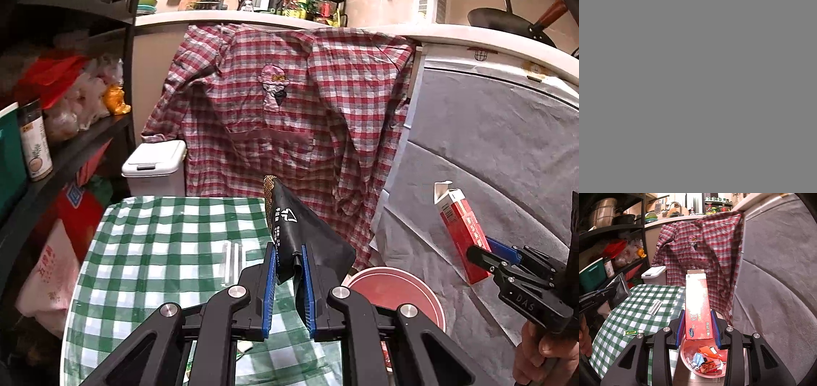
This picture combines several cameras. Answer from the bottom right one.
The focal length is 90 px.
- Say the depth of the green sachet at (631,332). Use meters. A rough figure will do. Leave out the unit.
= 0.28
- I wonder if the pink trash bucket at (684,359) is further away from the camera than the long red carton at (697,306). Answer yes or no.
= yes
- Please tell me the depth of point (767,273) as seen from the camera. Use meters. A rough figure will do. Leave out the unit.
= 0.20
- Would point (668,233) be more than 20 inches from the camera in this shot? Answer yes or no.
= yes
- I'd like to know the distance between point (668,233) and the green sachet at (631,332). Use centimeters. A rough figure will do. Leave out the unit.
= 80
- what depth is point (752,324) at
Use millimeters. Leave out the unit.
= 269
